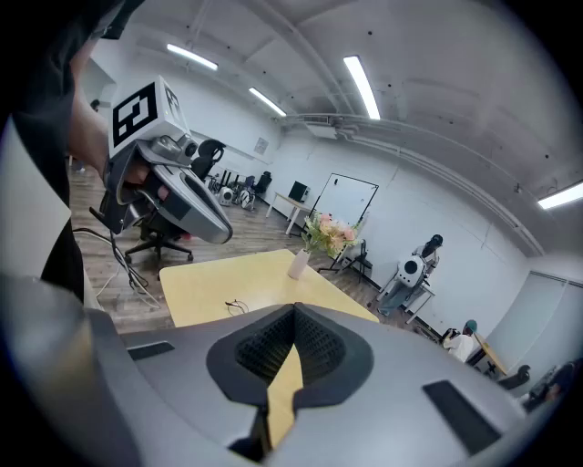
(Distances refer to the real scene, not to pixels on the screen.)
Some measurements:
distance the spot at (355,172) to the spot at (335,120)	149 cm
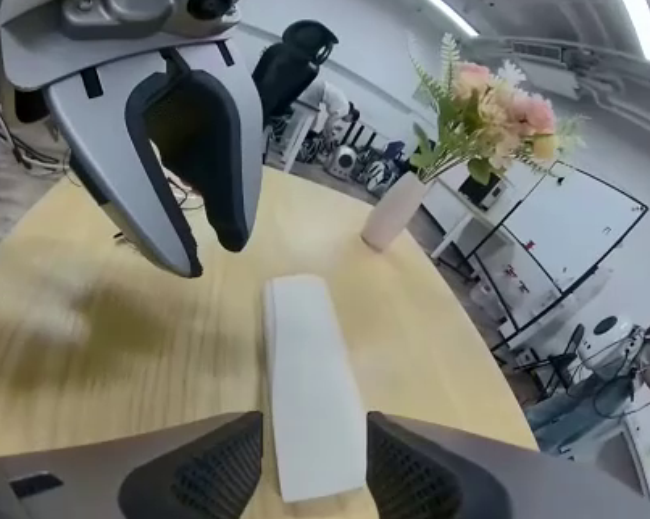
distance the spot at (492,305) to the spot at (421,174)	296 cm
